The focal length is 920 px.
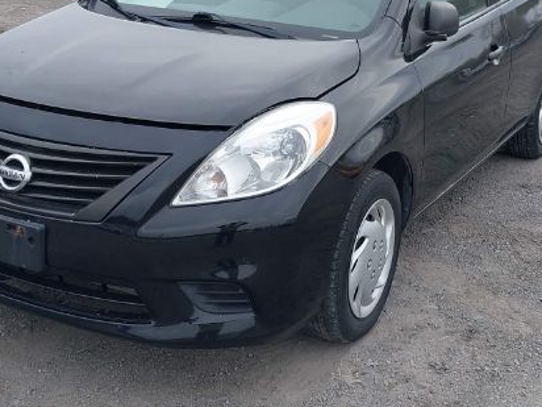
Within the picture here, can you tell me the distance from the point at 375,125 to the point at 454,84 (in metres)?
0.87

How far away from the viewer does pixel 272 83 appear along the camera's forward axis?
10.9 feet

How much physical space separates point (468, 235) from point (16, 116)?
8.26 feet

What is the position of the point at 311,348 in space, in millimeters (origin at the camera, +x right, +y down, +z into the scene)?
(161, 571, 3678)

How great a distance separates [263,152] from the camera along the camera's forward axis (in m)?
3.12

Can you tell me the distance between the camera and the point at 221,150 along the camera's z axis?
308cm

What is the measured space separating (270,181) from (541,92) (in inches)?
124

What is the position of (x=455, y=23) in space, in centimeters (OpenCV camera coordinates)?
(79, -77, 385)

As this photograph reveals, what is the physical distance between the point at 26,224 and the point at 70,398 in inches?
26.7

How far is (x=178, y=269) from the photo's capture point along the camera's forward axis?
3027 mm

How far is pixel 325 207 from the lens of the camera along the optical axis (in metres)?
3.19

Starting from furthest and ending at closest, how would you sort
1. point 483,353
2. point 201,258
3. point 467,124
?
point 467,124
point 483,353
point 201,258

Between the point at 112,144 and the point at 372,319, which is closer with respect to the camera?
the point at 112,144

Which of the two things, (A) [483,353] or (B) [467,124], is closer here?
(A) [483,353]

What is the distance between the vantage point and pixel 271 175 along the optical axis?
10.2 feet

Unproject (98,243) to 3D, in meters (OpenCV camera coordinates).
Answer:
(-0.56, 0.13, 3.02)

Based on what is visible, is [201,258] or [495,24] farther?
[495,24]

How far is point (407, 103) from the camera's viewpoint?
146 inches

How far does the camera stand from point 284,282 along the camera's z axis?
314 centimetres

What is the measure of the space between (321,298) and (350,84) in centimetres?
81

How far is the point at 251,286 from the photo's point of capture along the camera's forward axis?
3087 mm

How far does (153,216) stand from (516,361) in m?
1.58

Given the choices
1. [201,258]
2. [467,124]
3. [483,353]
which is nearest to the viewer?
[201,258]
